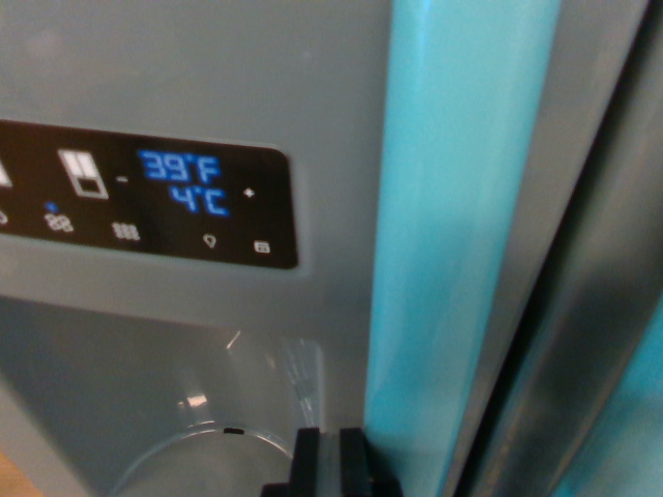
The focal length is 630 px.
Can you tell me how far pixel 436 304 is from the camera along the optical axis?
0.381ft

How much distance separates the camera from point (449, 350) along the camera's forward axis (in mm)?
121

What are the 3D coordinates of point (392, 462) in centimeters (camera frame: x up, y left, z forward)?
(-4.7, -1.3, 14.4)

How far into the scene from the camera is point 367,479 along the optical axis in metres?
0.12

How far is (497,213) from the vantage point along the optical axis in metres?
0.10

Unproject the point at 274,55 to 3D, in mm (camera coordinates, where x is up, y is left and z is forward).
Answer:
(38, 12, 120)

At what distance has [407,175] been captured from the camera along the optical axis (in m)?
0.10

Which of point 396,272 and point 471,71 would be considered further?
point 396,272

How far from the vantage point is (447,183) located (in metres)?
0.10

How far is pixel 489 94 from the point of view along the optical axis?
9.5cm

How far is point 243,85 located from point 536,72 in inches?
2.24

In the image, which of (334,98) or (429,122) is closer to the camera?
(429,122)

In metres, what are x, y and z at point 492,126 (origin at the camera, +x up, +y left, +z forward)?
(0.020, -0.024, 0.098)

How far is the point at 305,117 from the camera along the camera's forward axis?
0.412 ft

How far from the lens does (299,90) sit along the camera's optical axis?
0.12 metres

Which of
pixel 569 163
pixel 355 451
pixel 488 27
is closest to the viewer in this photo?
pixel 488 27

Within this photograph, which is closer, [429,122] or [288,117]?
[429,122]

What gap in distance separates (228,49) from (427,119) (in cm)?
4.5

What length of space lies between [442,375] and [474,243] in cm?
3.1

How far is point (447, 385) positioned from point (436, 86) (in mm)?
60

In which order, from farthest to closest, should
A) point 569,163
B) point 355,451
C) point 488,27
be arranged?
point 355,451, point 569,163, point 488,27

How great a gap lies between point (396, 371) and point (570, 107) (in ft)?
0.19
